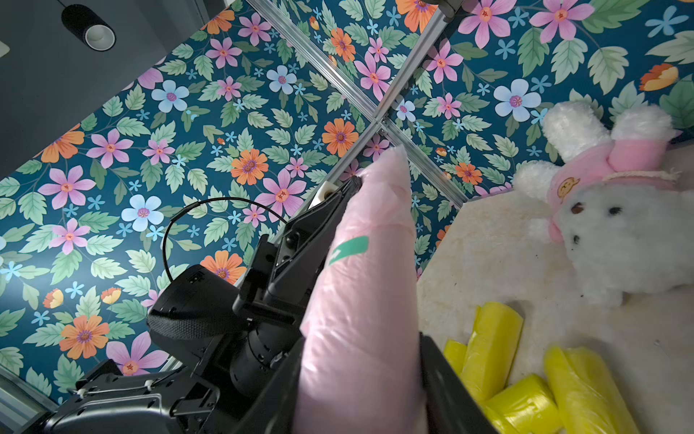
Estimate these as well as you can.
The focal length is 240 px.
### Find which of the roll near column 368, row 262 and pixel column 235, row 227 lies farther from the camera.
Between the roll near column 368, row 262 and pixel column 235, row 227, the greater distance from the camera belongs to pixel column 235, row 227.

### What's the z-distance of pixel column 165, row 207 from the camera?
The distance from the camera to pixel column 165, row 207 is 617 millimetres.

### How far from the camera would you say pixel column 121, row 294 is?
Judging by eye, pixel column 121, row 294 is 575 millimetres from the camera.

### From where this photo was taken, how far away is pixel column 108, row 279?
The distance between the camera and pixel column 108, row 279 comes out to 571 millimetres.

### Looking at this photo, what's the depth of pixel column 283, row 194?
From the lens, pixel column 283, row 194 is about 697 millimetres away.

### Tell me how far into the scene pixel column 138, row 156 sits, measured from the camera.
The range from the camera to pixel column 138, row 156 is 614 millimetres.

